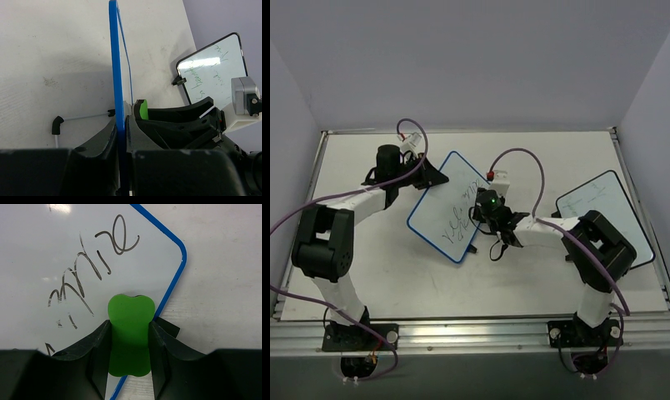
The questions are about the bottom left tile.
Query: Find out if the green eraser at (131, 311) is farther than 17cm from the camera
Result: no
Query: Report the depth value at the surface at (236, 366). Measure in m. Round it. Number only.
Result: 0.03
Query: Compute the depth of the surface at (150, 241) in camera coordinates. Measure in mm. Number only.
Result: 156
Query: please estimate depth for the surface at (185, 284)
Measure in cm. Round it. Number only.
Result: 19
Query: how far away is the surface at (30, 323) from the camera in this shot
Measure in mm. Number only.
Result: 130
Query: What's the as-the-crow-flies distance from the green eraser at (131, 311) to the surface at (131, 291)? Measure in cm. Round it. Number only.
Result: 3
